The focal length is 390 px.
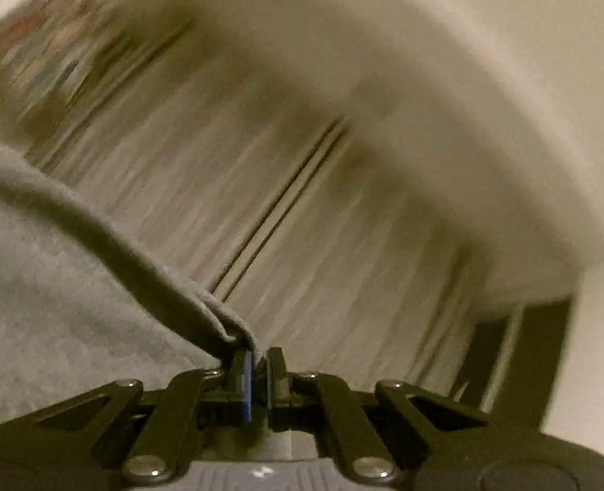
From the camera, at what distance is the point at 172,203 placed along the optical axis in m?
1.874

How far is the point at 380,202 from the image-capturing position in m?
2.354

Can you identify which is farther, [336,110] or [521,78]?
[336,110]

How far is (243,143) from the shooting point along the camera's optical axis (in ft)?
6.954

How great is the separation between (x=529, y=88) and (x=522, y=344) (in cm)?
149.2

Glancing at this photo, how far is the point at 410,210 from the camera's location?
2.450 metres

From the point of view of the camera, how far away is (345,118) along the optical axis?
2313mm

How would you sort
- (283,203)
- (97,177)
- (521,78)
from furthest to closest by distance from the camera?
(283,203) > (97,177) > (521,78)

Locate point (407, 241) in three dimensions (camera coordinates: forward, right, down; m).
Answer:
(2.376, 0.666, -0.030)

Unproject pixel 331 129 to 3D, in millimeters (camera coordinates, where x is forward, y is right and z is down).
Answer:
(2367, 196, -735)

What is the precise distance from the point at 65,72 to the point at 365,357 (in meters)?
2.295

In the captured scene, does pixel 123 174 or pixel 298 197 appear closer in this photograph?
pixel 123 174

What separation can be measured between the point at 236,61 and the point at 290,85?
387mm

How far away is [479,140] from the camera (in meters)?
1.736

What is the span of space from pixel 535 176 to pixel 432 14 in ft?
2.959

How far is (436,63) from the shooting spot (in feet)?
5.006

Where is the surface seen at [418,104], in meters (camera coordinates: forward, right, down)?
(1.820, 0.604, -0.716)

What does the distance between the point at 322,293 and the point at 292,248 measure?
28.6 cm

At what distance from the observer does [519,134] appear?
152.7 cm

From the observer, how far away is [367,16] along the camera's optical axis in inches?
60.62

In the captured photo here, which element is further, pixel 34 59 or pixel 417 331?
pixel 417 331

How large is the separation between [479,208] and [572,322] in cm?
86.8

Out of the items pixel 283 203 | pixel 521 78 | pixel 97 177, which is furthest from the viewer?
pixel 283 203
